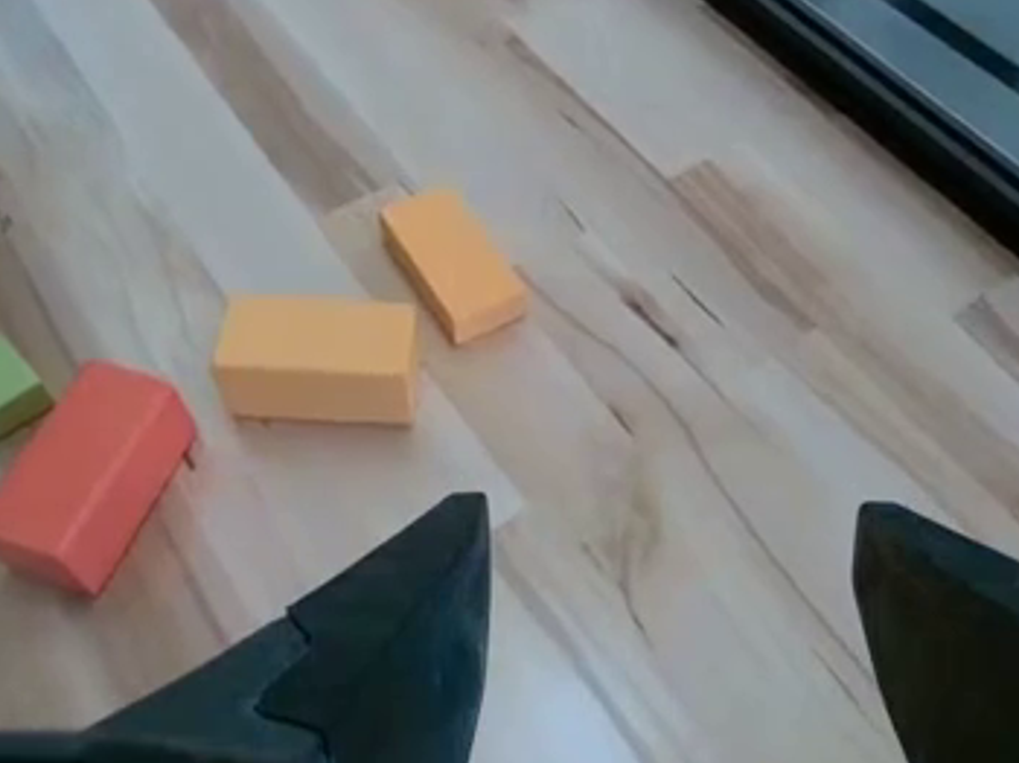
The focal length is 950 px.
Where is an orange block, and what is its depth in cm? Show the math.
Location: (59, 519)
Edge pixels: (25, 572), (153, 380)
Size in the image = √((153 - 25)² + (572 - 380)²) = 231 px
Actual size ≈ 6.3 cm
Depth = focal length × actual size / size in the image = 950 × 6.3 / 231 = 25.9 cm
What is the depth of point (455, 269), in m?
0.338
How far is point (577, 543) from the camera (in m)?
0.298
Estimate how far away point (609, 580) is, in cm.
29.2
